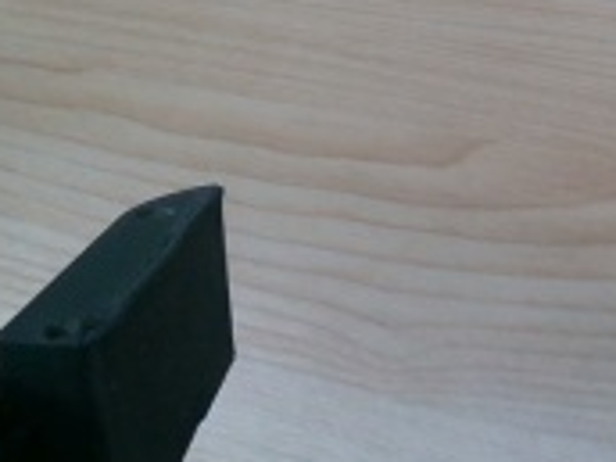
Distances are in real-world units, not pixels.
The spot at pixel column 374, row 377 lies at a distance from the spot at pixel column 291, row 227 of about 51 millimetres.
distance from the spot at pixel column 177, row 80 to the spot at pixel column 427, row 69 is roughly 82 millimetres
The spot at pixel column 342, row 299 lies at roughly 206 millimetres from the camera.
In the comparison between the spot at pixel column 177, row 80 and the spot at pixel column 291, row 227, the closer to the camera is the spot at pixel column 291, row 227.
The distance from the camera to the spot at pixel column 263, row 87 is 254 millimetres.
Measured from the camera, the spot at pixel column 241, row 241 is 222 millimetres away.
The distance from the camera to the spot at pixel column 427, row 69 is 250 millimetres.
